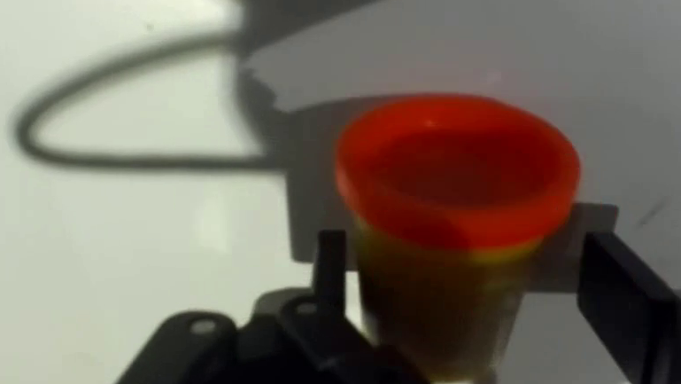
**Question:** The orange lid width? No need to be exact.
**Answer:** About 2 inches.

